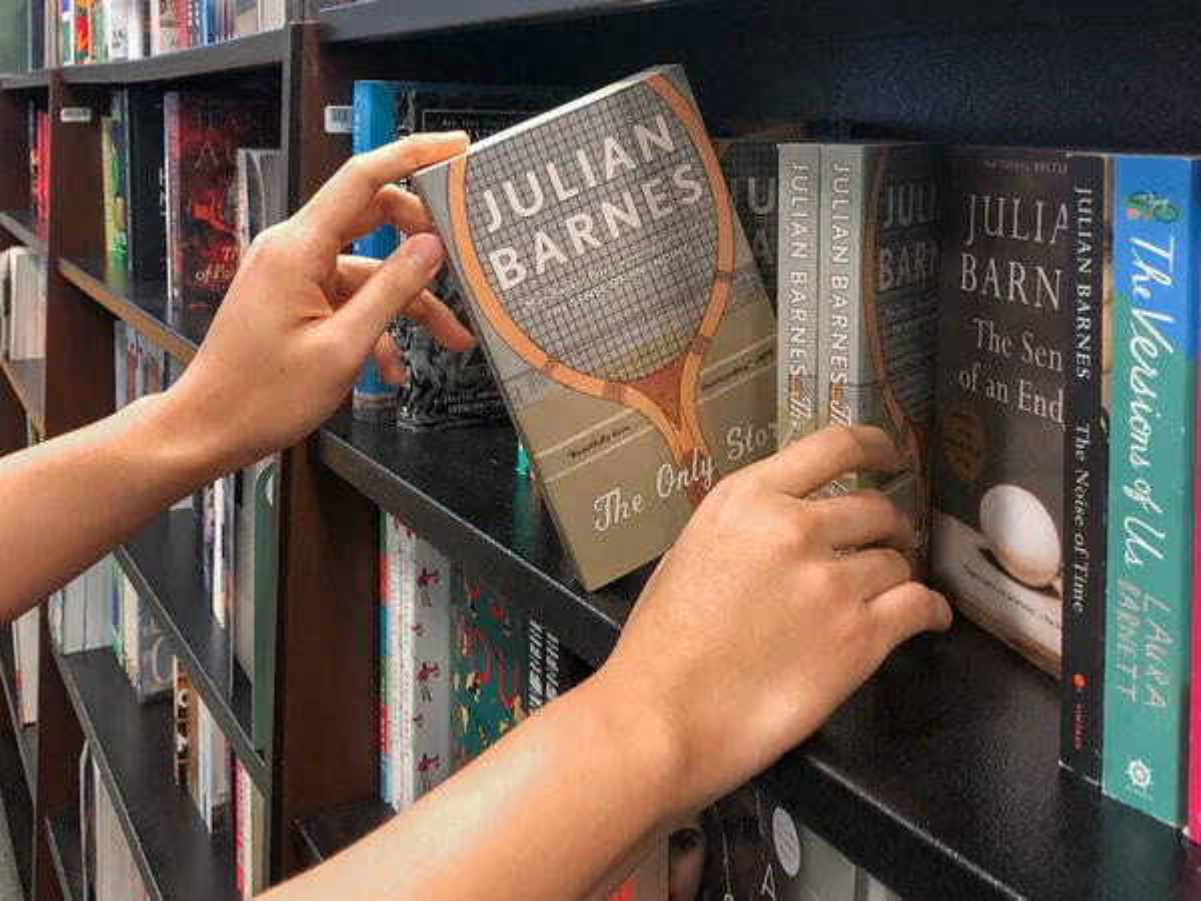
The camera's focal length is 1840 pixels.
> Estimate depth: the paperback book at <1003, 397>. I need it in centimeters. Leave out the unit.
74.8
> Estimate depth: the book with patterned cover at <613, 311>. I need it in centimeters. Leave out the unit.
79.0
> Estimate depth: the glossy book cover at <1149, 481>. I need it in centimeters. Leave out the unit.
62.6
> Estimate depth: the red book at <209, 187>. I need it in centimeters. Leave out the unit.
161.1
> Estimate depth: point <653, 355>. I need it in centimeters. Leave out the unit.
80.1
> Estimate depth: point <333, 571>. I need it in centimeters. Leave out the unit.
110.9
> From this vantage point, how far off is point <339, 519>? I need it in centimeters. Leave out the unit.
110.8
